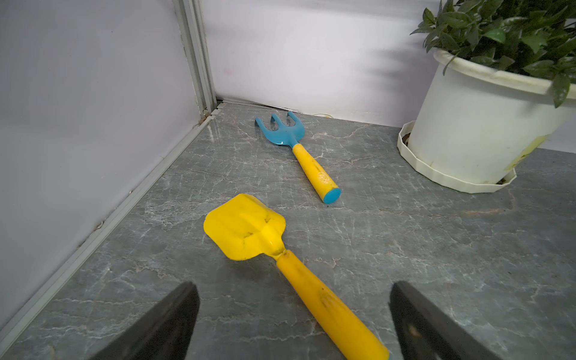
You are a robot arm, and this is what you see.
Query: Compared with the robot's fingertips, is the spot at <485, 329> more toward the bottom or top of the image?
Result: Bottom.
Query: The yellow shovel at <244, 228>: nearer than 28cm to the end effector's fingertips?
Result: Yep.
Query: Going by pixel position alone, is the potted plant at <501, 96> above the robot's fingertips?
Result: Yep.
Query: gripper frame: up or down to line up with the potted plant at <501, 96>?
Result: Up.
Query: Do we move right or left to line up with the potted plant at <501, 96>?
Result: right
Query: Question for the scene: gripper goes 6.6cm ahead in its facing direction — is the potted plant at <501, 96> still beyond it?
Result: Yep.
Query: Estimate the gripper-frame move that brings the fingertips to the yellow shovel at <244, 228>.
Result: Left 4.5cm, down 4.4cm, forward 9.5cm.
